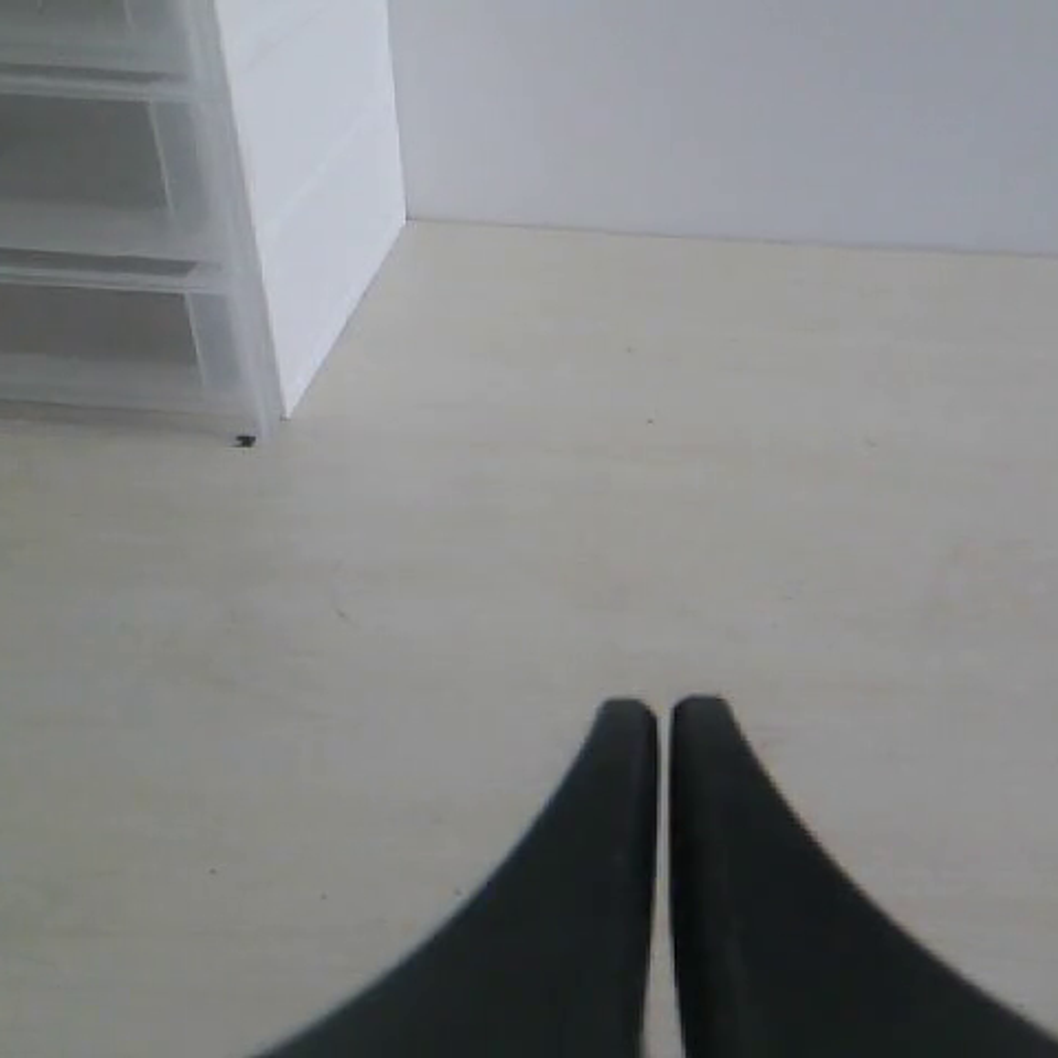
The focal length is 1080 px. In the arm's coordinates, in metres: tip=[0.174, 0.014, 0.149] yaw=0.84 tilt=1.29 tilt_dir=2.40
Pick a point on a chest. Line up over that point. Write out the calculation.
Chest: at (309, 199)
Where the gripper would land: below the image
Error right in the image ≈ -0.159 m
Error up in the image ≈ 0.399 m
Image right, in the arm's axes = (cos(yaw), sin(yaw)) = (cos(0.84), sin(0.84)) = (0.667, 0.745)
Image up, in the arm's axes = (-sin(yaw), cos(yaw)) = (-0.745, 0.667)
Move = error right * image right + error up * image up = -0.159 * (0.667, 0.745) + 0.399 * (-0.745, 0.667) = (-0.403, 0.148) m
Goal = tip + move = (0.174, 0.014) + (-0.403, 0.148) = (-0.229, 0.162) m
Length of the move = sqrt((-0.403)^2 + 0.148^2) = 0.429 m
Lined up already (within 0.02 m)? 0.429 >= 0.02, so no
